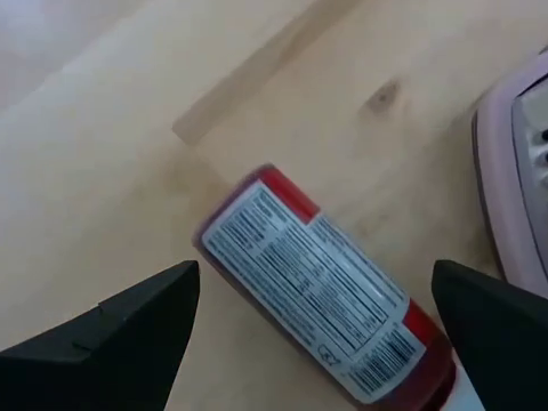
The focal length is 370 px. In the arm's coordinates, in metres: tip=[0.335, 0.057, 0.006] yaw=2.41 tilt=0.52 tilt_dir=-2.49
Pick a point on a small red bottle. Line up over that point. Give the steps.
Small red bottle: at (323, 299)
Spot straight below the gripper: (319, 273)
Offset right in the image ≈ 0.000 m
Offset up in the image ≈ -0.007 m
Image right, in the arm's axes = (cos(yaw), sin(yaw)) = (cos(2.41), sin(2.41)) = (-0.744, 0.668)
Image up, in the arm's axes = (-sin(yaw), cos(yaw)) = (-0.668, -0.744)
Move = offset right × image right + offset up × image up = 0.000 × (-0.744, 0.668) + (-0.007) × (-0.668, -0.744) = (0.005, 0.005) m
Target = tip + move = (0.335, 0.057) + (0.005, 0.005) = (0.340, 0.062) m
Length of the move = √(0.005² + 0.005²) = 0.007 m
Lined up before the move (within 0.02 m)? 0.007 < 0.02, so yes
